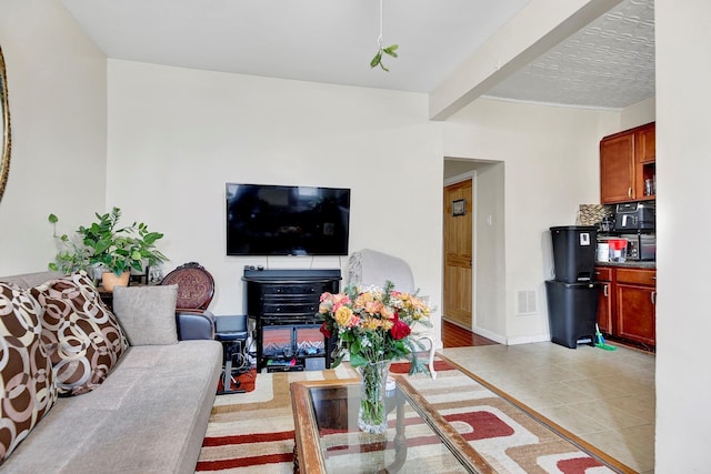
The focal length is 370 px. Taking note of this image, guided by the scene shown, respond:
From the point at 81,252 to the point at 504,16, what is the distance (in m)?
3.37

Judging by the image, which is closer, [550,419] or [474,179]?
[550,419]

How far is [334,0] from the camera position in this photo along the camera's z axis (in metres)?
2.42

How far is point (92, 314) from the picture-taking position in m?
1.86

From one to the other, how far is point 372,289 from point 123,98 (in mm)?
3076

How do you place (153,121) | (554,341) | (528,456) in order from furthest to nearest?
(554,341) → (153,121) → (528,456)

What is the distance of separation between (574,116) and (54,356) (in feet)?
17.1

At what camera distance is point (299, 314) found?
3191 millimetres

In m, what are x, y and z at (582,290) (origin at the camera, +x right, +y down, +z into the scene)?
(2.44, 0.57, 4.00)

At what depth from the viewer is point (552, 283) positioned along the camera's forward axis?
4.17 metres

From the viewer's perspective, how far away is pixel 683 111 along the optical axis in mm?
1591

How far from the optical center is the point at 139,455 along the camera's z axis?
1.13 metres

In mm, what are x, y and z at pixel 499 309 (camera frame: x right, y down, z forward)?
(1671, 839, 4320)

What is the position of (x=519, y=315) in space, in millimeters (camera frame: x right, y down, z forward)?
(1870, 900, 4246)

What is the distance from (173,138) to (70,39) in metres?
0.96

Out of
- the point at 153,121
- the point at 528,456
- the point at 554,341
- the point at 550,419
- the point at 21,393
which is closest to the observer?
the point at 21,393

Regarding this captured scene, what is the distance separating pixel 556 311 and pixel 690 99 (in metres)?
3.06

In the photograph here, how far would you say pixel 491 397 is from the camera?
8.77ft

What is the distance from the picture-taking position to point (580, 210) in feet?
14.6

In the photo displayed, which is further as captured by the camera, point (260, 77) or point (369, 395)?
point (260, 77)

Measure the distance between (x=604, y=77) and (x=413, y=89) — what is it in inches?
72.2

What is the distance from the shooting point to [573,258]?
4008 millimetres

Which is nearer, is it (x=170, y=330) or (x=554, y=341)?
(x=170, y=330)
